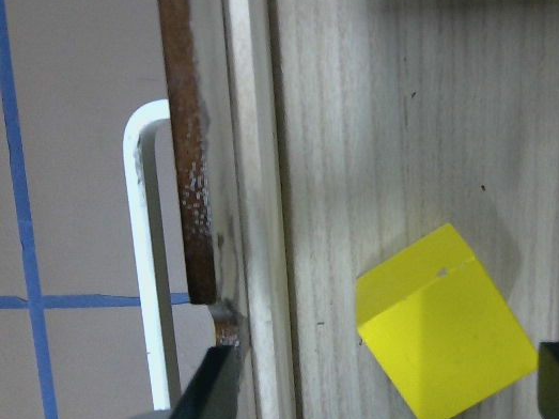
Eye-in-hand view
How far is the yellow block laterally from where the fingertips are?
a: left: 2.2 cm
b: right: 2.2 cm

b

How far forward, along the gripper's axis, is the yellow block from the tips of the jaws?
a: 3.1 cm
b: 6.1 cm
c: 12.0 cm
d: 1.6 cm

a

